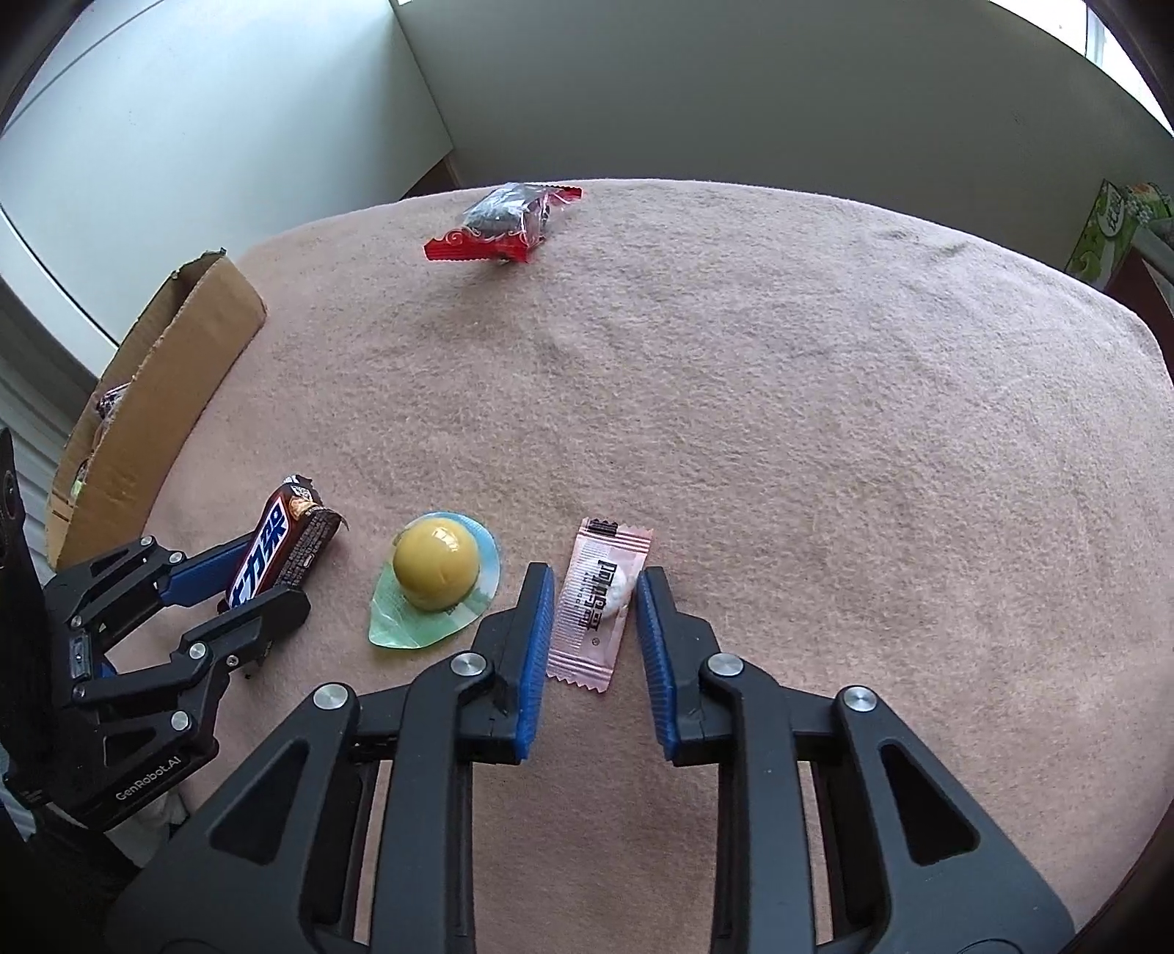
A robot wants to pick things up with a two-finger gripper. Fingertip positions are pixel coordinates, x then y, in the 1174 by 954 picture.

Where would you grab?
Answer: [[428, 271], [576, 212]]

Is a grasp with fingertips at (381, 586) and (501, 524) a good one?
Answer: Yes

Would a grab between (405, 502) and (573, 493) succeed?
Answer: No

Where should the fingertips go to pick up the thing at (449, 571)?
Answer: [[374, 545], [525, 589]]

